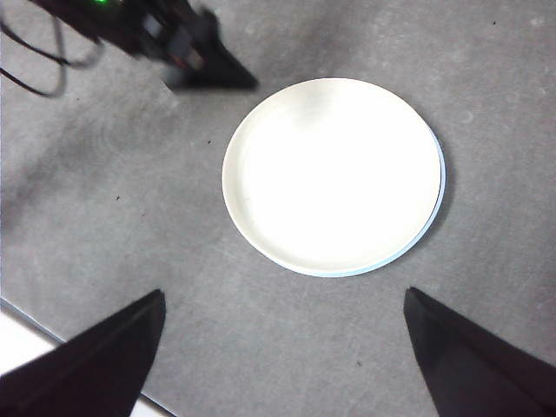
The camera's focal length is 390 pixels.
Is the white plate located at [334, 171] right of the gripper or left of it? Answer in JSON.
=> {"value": "right"}
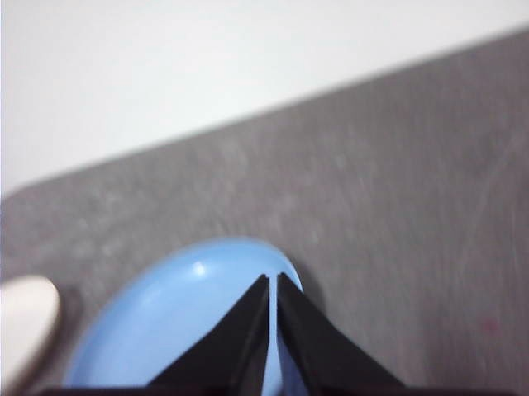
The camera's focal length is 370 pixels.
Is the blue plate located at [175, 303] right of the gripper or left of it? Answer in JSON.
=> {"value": "left"}
